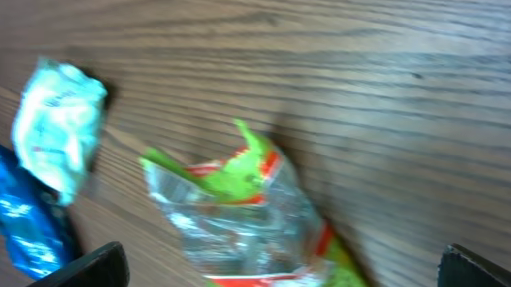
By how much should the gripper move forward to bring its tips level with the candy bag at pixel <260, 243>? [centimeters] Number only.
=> 7.9
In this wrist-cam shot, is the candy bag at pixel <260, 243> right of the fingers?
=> No.
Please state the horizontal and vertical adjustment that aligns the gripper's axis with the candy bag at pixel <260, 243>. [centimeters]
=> left: 1.3 and down: 6.5
